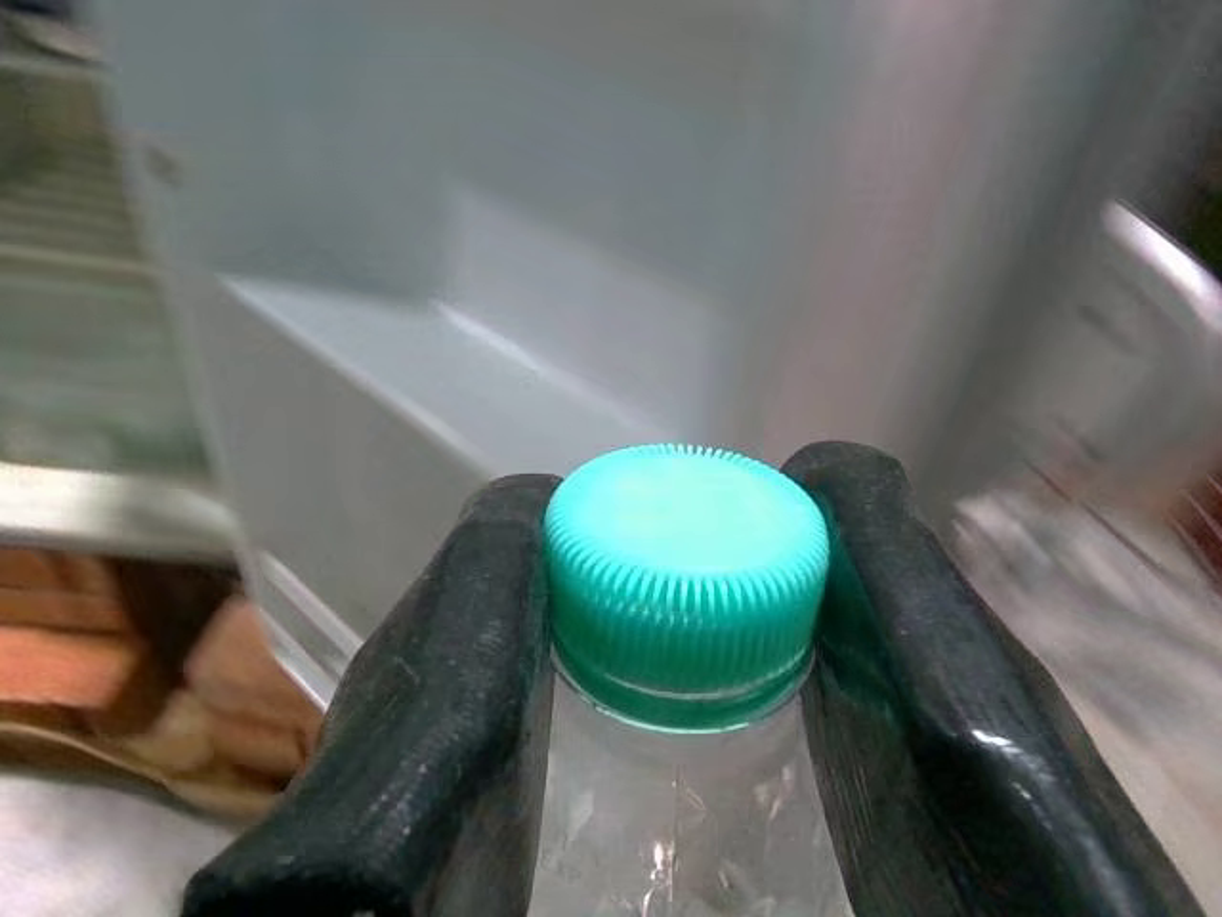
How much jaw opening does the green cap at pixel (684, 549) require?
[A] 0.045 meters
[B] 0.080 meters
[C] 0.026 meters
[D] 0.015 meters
[C]
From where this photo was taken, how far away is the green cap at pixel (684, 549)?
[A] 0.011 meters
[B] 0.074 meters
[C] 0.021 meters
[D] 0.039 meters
[B]
